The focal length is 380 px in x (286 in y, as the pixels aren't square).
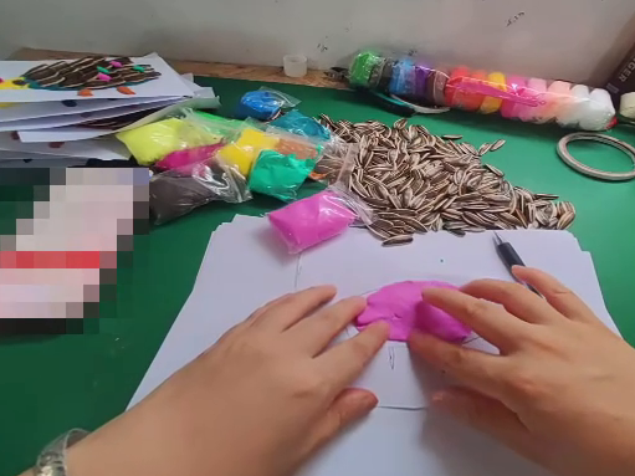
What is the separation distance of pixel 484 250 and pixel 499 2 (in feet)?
1.256

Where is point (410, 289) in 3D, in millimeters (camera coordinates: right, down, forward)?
(69, 48, 292)

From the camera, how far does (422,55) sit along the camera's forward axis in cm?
43.6

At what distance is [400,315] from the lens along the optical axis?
0.282 m

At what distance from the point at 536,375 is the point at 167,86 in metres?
0.405

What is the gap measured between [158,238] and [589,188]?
1.302 ft

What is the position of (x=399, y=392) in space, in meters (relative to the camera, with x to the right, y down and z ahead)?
(0.051, 0.118, 0.260)

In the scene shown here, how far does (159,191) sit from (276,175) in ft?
0.296

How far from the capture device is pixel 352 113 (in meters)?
0.420

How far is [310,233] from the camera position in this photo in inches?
12.03

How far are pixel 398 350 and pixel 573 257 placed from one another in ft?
0.565

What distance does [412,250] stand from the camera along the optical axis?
0.313 meters

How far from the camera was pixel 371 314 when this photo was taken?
0.286 meters

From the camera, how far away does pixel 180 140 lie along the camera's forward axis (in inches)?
14.43

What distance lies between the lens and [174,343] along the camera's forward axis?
283mm

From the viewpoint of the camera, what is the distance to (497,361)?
21.0 centimetres

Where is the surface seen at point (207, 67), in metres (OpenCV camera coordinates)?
(-0.144, -0.288, 0.471)
